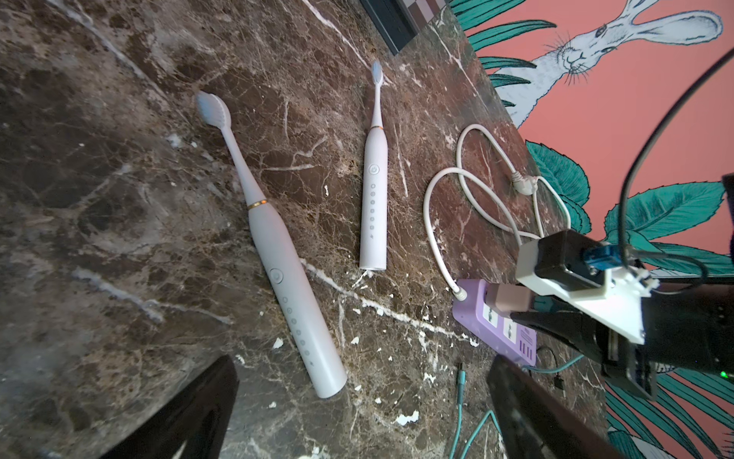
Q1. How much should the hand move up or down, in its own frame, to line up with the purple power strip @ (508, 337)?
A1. down: 0.179 m

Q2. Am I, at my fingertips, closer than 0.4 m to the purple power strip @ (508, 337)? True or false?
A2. true

